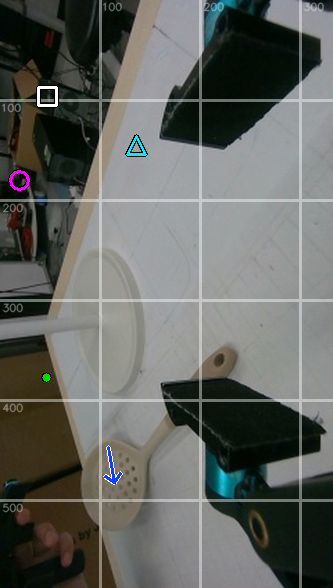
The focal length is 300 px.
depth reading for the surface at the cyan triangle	0.35 m
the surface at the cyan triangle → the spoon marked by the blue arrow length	0.43 m
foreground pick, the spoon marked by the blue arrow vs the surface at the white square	the spoon marked by the blue arrow
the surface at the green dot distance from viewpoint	1.75 m
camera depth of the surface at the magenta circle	2.65 m
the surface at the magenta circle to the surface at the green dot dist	1.84 m
